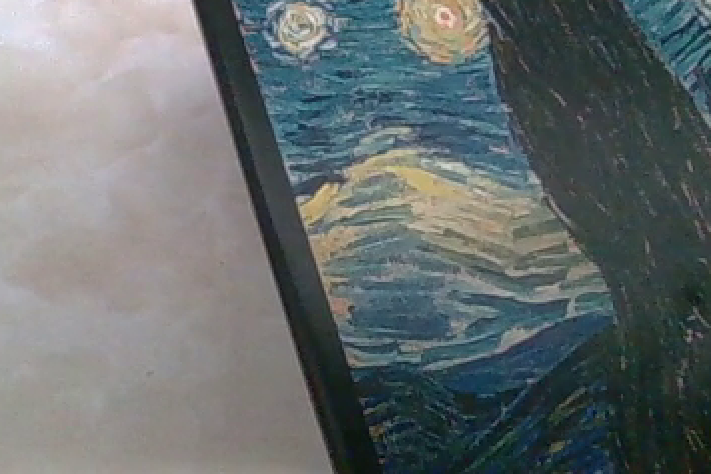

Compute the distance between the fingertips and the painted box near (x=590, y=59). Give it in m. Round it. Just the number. 0.06
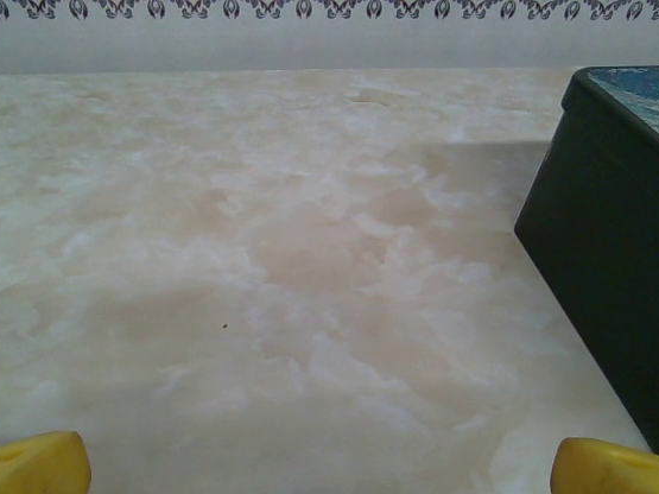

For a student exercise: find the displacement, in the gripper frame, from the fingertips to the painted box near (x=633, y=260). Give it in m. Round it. right by 0.12; up by 0.00; forward by 0.09
